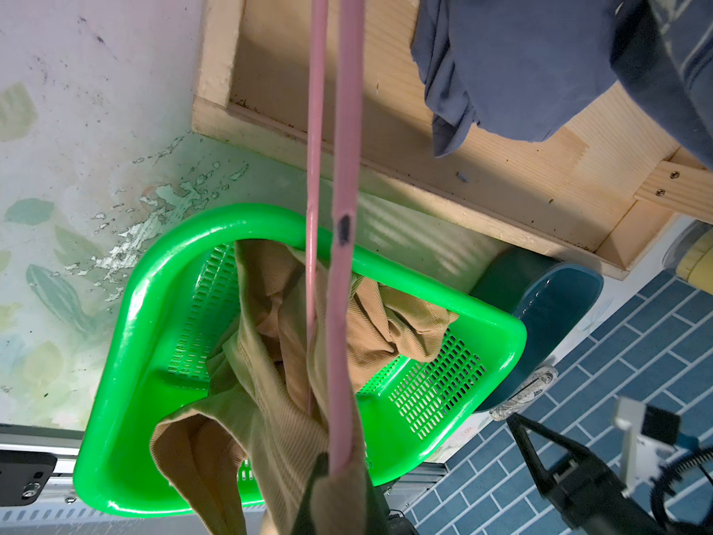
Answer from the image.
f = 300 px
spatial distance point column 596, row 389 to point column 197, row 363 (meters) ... 0.81
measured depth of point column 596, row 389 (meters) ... 0.68
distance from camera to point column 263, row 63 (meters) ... 0.20
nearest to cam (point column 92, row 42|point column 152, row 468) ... point column 92, row 42
